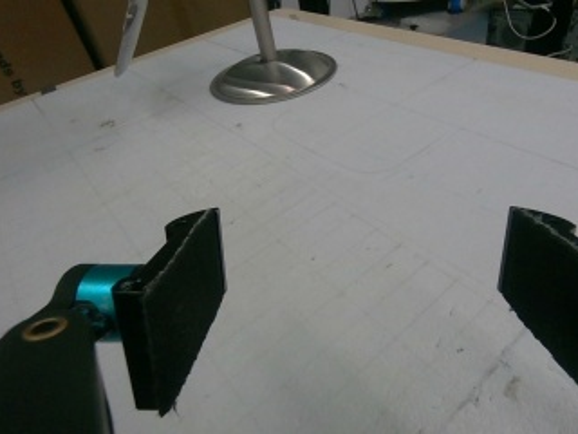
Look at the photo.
Q1. Depth of the surface at (228, 378) from the viewer in centimetres? Round it. Return JSON.
A1. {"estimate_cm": 18}

Q2. Depth of the surface at (481, 297) from the viewer in centimetres? Round it. Return JSON.
A2. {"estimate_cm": 19}

Q3. Depth of the surface at (479, 319) from the viewer in centimetres? Round it. Return JSON.
A3. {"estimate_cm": 18}

Q4. Depth of the surface at (338, 163) from the viewer in centimetres? Round it. Return JSON.
A4. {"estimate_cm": 30}

Q5. Depth of the surface at (273, 114) from the viewer in centimetres? Round it. Return JSON.
A5. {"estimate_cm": 38}

Q6. Depth of the surface at (353, 208) from the viewer in centimetres? Round it. Return JSON.
A6. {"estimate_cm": 26}

Q7. For this image, determine the depth of the surface at (374, 319). Answer in centimetres. Round it. Return JSON.
A7. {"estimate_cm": 19}

